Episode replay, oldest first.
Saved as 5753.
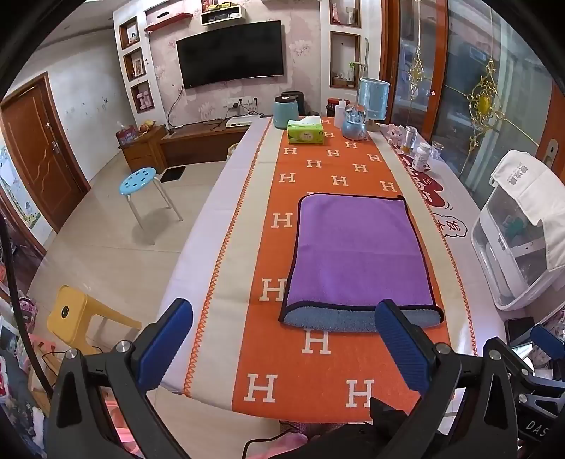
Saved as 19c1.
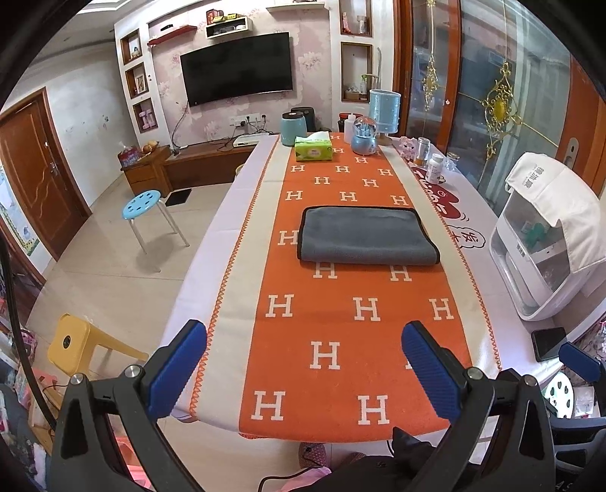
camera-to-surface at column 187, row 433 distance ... 76.3 cm
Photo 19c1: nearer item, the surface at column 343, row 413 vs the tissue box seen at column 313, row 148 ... the surface at column 343, row 413
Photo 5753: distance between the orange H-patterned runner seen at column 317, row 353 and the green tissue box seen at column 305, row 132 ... 69.8 cm
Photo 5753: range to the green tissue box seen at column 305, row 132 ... 71.4 cm
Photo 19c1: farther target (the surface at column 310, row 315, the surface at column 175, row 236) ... the surface at column 175, row 236
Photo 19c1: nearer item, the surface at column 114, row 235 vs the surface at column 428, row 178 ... the surface at column 428, row 178
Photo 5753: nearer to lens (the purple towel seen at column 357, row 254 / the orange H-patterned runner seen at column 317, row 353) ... the orange H-patterned runner
